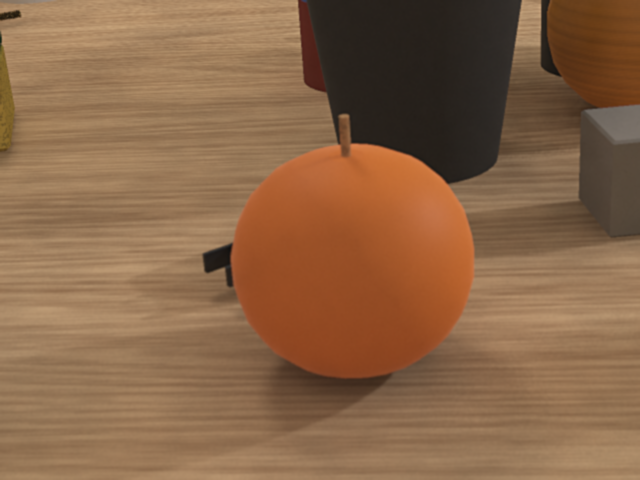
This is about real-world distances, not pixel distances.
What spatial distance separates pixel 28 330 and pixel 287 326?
0.317ft

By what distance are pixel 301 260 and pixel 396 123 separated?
14.3cm

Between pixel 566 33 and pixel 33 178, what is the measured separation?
0.699 ft

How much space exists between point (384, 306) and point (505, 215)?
128mm

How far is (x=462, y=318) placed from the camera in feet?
1.045

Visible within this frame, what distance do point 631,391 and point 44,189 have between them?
243mm

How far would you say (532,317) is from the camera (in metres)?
0.316

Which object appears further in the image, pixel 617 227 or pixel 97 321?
pixel 617 227

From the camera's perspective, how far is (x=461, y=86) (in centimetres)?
39.0

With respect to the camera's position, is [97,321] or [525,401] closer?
[525,401]

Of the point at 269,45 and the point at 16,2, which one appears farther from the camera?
the point at 16,2

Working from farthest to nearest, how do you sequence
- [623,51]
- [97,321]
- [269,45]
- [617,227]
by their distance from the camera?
[269,45] → [623,51] → [617,227] → [97,321]

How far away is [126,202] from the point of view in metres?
0.414

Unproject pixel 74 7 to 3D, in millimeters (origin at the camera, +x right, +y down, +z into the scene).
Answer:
(-154, -146, 718)

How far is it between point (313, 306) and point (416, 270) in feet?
0.083

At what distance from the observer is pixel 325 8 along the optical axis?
389 millimetres

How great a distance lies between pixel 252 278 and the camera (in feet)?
0.898

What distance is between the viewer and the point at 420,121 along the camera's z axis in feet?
1.295

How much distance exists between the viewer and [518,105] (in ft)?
1.589

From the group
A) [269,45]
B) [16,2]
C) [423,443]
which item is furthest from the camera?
[16,2]

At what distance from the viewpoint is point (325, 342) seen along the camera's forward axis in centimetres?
26.9

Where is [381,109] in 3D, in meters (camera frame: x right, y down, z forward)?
(0.021, -0.045, 0.396)

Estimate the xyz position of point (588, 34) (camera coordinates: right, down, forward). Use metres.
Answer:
(0.101, -0.077, 0.429)
